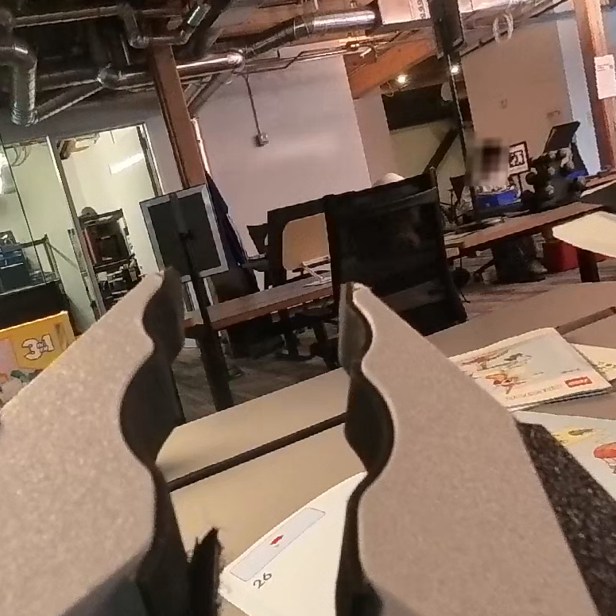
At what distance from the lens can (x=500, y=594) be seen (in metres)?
0.069

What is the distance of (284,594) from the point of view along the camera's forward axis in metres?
0.274

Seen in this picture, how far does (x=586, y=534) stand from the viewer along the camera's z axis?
0.256 feet

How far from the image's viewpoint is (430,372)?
0.106 metres

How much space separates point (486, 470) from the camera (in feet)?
0.283

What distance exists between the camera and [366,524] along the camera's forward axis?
77 mm
